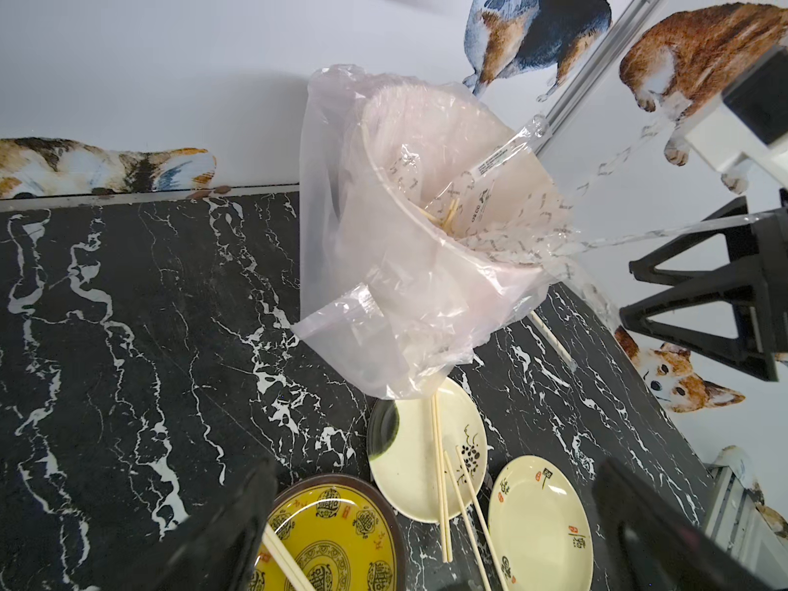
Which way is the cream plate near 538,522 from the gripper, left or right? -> right
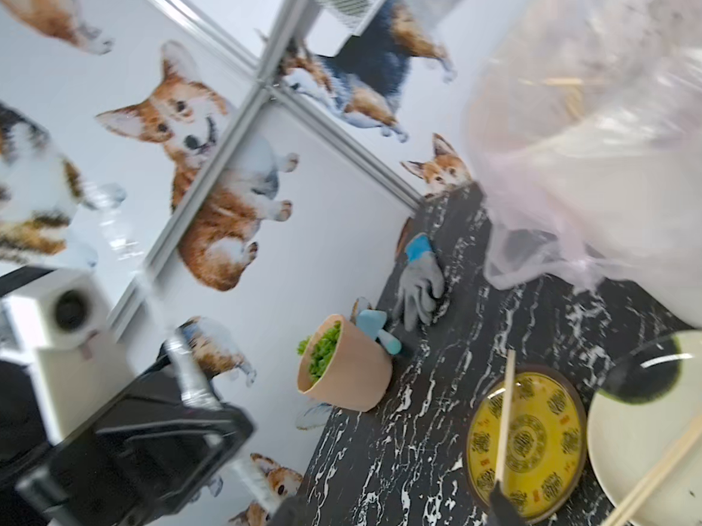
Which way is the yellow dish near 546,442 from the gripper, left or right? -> right
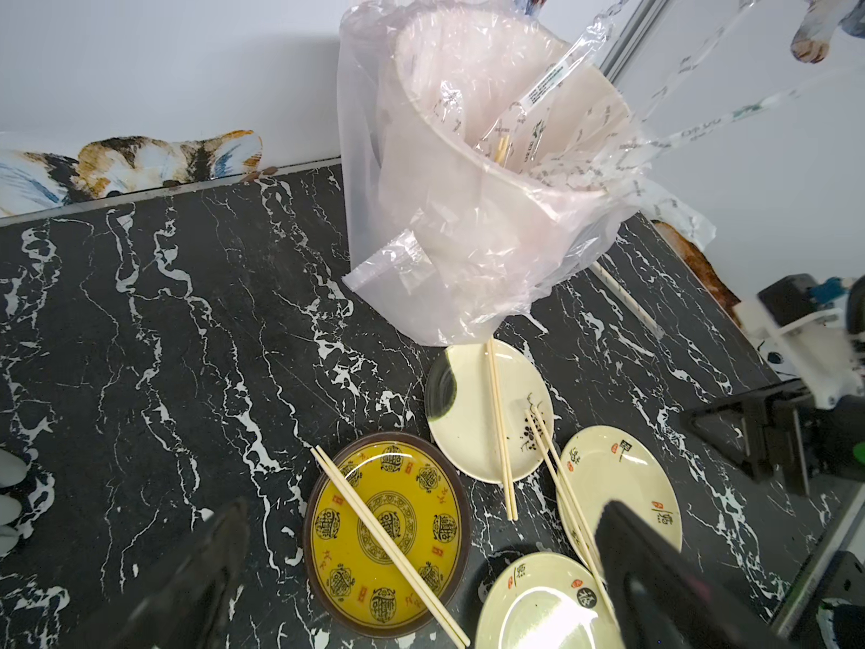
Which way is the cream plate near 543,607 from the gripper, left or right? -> right
